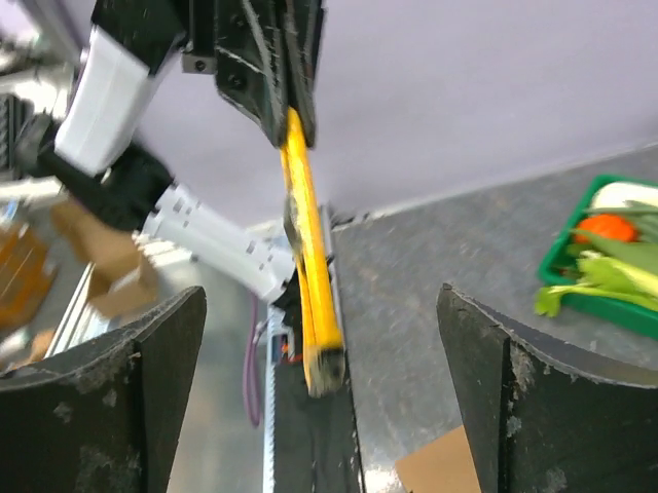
1. What's the lateral misalignment of the cardboard seen at (x=442, y=467) relative to the jaws, in centimeters? Positive means right.
12.7
2. How far does the hand have to reach forward to get level with the cardboard seen at (x=442, y=467), in centimeters?
0.7
